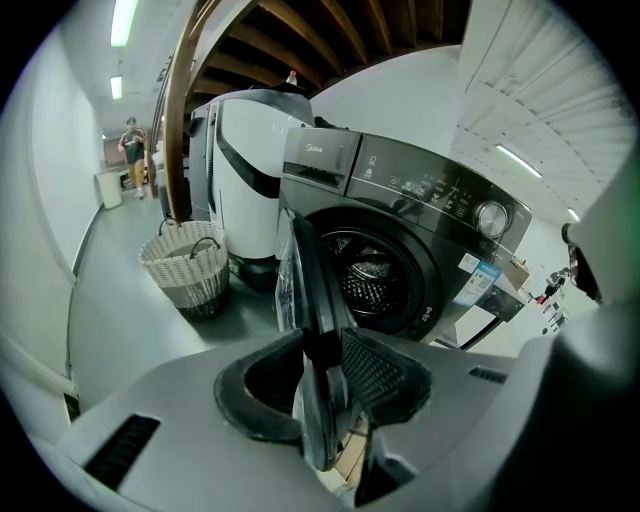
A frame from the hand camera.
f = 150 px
<question>Find the washing machine. Give the pixel, then the depth in inches.</question>
<answer>(440, 229), 9.4 in</answer>
